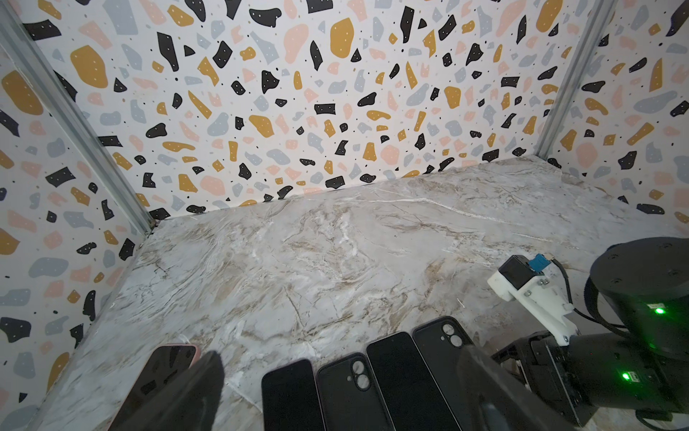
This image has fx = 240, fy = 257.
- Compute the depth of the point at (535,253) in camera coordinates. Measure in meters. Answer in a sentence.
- The camera is separated from the point at (535,253) by 0.463 m.
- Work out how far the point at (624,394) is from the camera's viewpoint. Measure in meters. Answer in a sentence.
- Seen from the camera, the point at (624,394) lies at a depth of 0.198 m.
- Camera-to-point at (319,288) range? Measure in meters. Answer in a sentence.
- The distance between the lens and the point at (319,288) is 0.443 m.
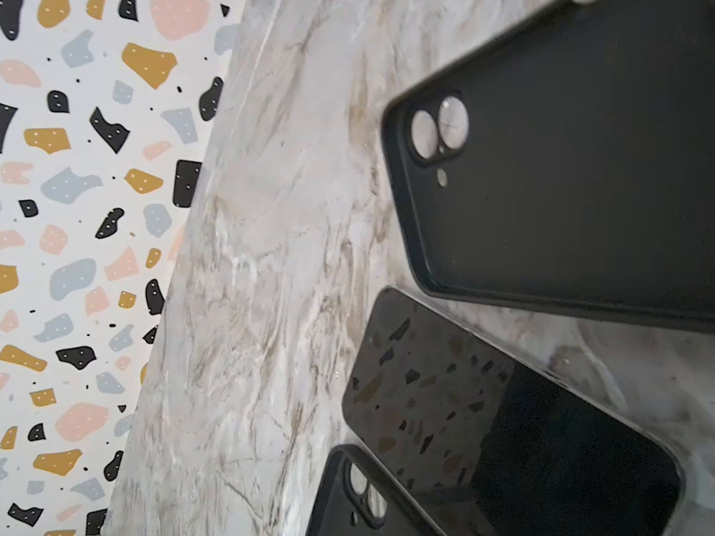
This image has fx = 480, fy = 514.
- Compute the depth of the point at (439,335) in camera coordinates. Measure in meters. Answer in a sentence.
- The camera is separated from the point at (439,335) by 0.205 m.
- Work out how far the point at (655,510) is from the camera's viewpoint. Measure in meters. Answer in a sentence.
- Seen from the camera, the point at (655,510) lies at a depth of 0.123 m.
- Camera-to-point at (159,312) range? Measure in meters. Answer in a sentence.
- The distance between the lens and the point at (159,312) is 0.652 m.
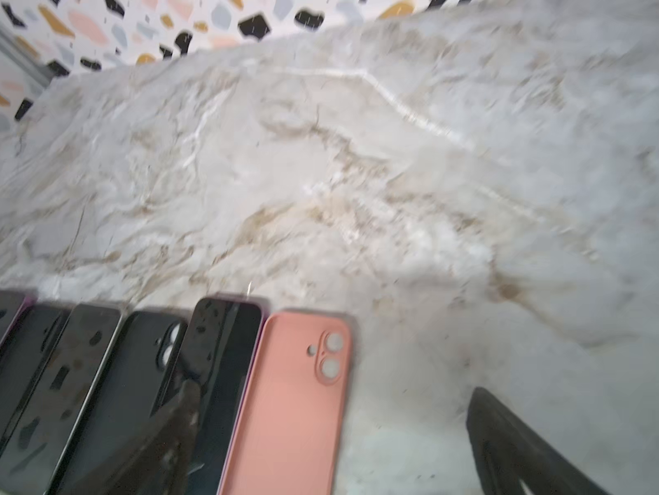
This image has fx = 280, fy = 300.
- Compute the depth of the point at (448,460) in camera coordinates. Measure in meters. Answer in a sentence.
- The camera is separated from the point at (448,460) by 0.172 m.
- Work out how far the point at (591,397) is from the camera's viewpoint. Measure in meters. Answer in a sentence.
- Seen from the camera, the point at (591,397) lies at a depth of 0.167 m.
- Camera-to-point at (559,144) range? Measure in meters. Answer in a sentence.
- The distance between the lens and the point at (559,144) is 0.242 m.
